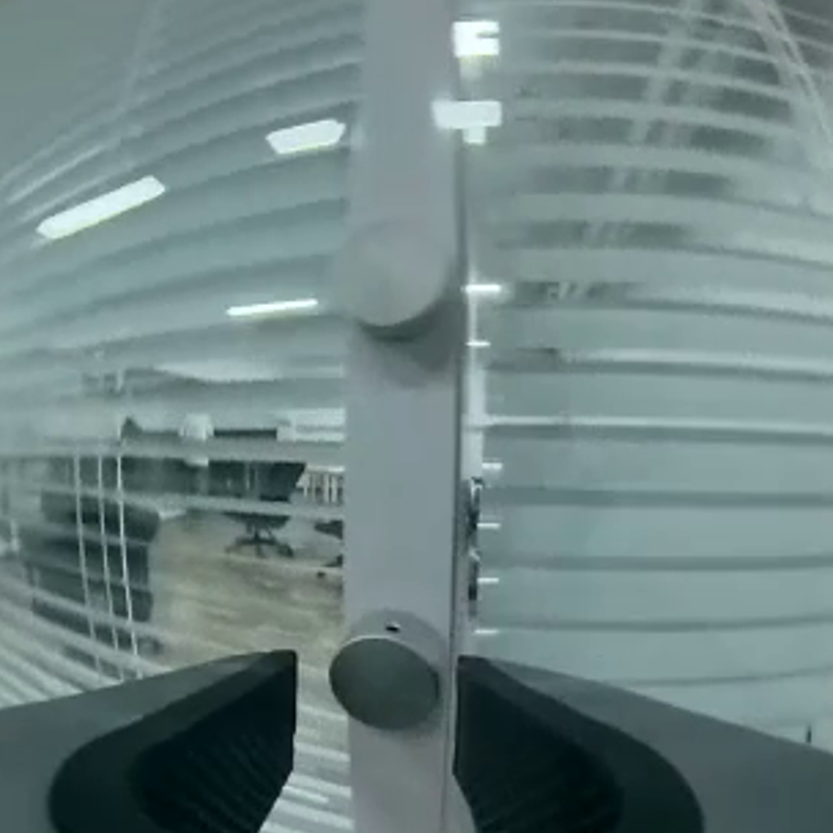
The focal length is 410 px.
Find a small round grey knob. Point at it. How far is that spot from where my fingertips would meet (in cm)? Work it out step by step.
Where the fingertips would meet: pixel (359, 665), depth ≈ 10.7 cm
Small round grey knob: pixel (387, 680), depth ≈ 10.5 cm
Forward = object depth - fingertip depth = 10.5 - 10.7 = -0.2 cm
Right of the fingertips ≈ 0.8 cm
Down from the fingertips ≈ 0.4 cm
Straight-line distance = √(forward² + right² + down²) = √((-0.2)² + 0.8² + 0.4²) = 0.9 cm
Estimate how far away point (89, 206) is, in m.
0.174
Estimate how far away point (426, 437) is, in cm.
10.8
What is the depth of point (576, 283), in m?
0.129
